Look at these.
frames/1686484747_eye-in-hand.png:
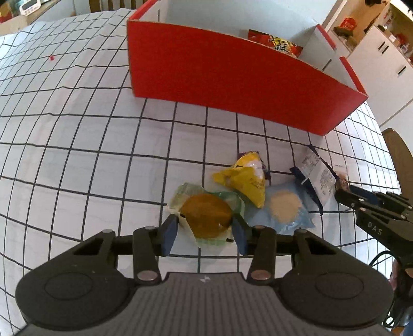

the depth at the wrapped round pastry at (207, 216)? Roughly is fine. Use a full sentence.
The distance from the camera to the wrapped round pastry at (207, 216) is 143 mm.
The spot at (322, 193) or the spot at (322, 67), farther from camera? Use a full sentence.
Of the spot at (322, 193) and the spot at (322, 67), the one sitting further away is the spot at (322, 67).
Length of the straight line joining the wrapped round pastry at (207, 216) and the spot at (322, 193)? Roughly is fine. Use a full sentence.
The real-world distance between the wrapped round pastry at (207, 216) and the spot at (322, 193) is approximately 145 mm.
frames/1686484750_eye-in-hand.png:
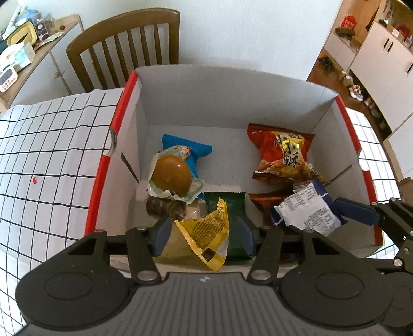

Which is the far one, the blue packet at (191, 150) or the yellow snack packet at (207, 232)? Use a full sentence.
Between the blue packet at (191, 150) and the yellow snack packet at (207, 232), the greater distance from the camera belongs to the blue packet.
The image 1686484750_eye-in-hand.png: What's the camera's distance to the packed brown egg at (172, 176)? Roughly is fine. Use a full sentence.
The camera sees the packed brown egg at (172, 176) at a depth of 189 mm.
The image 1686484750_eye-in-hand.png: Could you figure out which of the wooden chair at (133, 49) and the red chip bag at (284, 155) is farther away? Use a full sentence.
Depth comparison of the wooden chair at (133, 49) and the red chip bag at (284, 155): the farther is the wooden chair.
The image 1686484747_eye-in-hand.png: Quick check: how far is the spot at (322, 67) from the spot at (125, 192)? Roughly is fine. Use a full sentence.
As the crow flies, the spot at (322, 67) to the spot at (125, 192) is 343 mm.
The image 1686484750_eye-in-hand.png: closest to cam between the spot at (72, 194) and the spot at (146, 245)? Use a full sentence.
The nearer to the camera, of the spot at (72, 194) and the spot at (146, 245), is the spot at (146, 245).
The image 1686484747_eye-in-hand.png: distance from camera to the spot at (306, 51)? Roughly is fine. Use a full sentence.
Along the camera's viewing axis, the spot at (306, 51) is 285 mm out.
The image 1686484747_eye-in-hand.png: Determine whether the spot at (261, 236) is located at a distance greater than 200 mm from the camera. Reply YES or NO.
NO
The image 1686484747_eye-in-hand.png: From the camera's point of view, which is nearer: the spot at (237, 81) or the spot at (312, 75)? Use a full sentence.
For the spot at (237, 81) versus the spot at (312, 75), closer to the camera is the spot at (312, 75).
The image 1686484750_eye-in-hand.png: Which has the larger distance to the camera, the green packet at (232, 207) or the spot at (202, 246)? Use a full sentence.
Checking the green packet at (232, 207) against the spot at (202, 246), the farther from the camera turns out to be the green packet at (232, 207).
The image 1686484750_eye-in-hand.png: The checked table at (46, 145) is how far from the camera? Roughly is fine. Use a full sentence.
In camera coordinates, the checked table at (46, 145) has a depth of 270 mm.
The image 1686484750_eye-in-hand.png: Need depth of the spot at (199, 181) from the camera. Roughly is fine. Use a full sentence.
The spot at (199, 181) is at a depth of 215 mm.
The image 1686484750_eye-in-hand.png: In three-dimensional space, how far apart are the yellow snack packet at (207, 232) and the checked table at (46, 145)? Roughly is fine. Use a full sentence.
The distance of the yellow snack packet at (207, 232) from the checked table at (46, 145) is about 331 mm.
